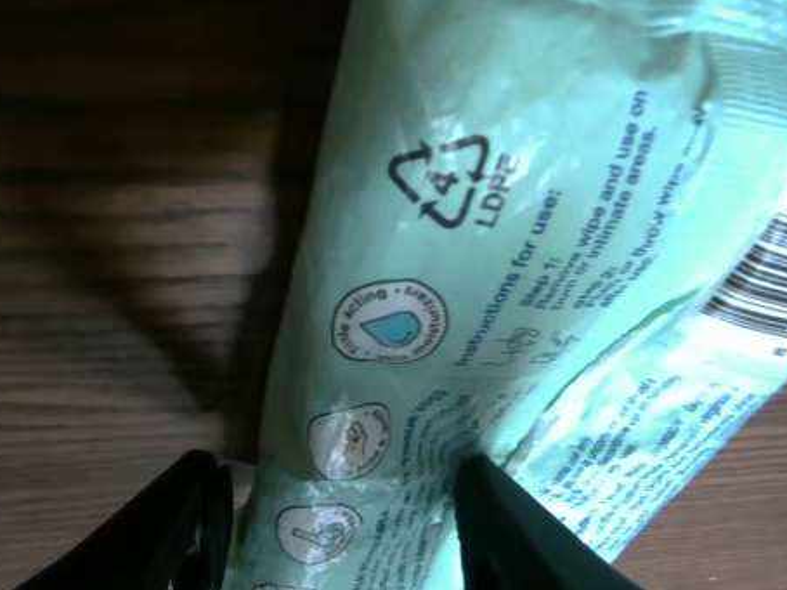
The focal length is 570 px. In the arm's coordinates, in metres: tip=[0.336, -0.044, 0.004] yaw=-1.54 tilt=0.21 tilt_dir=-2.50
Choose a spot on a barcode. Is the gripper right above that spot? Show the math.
Barcode: pixel (779, 290)
Spot straight below the gripper: (330, 481)
Gap right in the image ≈ 0.053 m
Gap up in the image ≈ 0.043 m
Image right, in the arm's axes = (cos(yaw), sin(yaw)) = (cos(-1.54), sin(-1.54)) = (0.031, -1.000)
Image up, in the arm's axes = (-sin(yaw), cos(yaw)) = (1.000, 0.031)
Move = gap right × image right + gap up × image up = 0.053 × (0.031, -1.000) + 0.043 × (1.000, 0.031) = (0.045, -0.052) m
Target = tip + move = (0.336, -0.044) + (0.045, -0.052) = (0.381, -0.096) m
Distance to move = √(0.045² + (-0.052)²) = 0.069 m
Lined up (within 0.02 m)? 0.069 ≥ 0.02, so no
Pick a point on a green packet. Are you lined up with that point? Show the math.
Green packet: pixel (595, 252)
Spot straight below the gripper: (330, 481)
Gap right in the image ≈ 0.028 m
Gap up in the image ≈ 0.050 m
Image right, in the arm's axes = (cos(yaw), sin(yaw)) = (cos(-1.54), sin(-1.54)) = (0.031, -1.000)
Image up, in the arm's axes = (-sin(yaw), cos(yaw)) = (1.000, 0.031)
Move = gap right × image right + gap up × image up = 0.028 × (0.031, -1.000) + 0.050 × (1.000, 0.031) = (0.051, -0.026) m
Target = tip + move = (0.336, -0.044) + (0.051, -0.026) = (0.387, -0.070) m
Distance to move = √(0.051² + (-0.026)²) = 0.057 m
Lined up (within 0.02 m)? 0.057 ≥ 0.02, so no
